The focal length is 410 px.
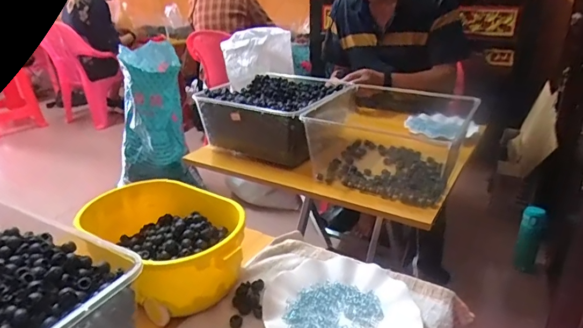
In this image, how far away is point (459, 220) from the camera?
1718 mm

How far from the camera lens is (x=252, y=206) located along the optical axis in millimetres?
1798

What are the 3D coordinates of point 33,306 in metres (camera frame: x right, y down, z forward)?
(-0.233, 0.128, 0.374)

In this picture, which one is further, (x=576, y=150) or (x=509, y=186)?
(x=509, y=186)

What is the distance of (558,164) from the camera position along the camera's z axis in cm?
119.1

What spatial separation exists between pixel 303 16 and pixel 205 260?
2553 mm

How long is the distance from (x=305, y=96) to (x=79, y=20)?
204.0cm

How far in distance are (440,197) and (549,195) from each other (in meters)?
0.68

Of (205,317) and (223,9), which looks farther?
(223,9)

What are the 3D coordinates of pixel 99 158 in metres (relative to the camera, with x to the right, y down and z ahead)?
(-1.082, -0.032, 2.333)

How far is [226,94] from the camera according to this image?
98.8 cm

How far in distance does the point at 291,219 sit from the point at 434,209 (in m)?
1.06

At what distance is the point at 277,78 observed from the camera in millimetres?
1159

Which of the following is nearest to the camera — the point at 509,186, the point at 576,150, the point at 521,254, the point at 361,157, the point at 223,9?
the point at 361,157

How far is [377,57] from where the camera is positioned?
1649 mm

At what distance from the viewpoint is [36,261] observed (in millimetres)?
431

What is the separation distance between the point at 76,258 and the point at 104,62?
2545 mm

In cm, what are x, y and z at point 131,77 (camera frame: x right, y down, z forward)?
(-57.7, -31.2, 149.1)

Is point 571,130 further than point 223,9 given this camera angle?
No

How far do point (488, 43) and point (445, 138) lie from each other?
783 mm

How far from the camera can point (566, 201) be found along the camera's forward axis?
1.26 meters

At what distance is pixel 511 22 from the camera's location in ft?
5.53

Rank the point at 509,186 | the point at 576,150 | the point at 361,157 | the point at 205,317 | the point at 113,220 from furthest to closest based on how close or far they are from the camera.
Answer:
the point at 509,186, the point at 576,150, the point at 361,157, the point at 113,220, the point at 205,317
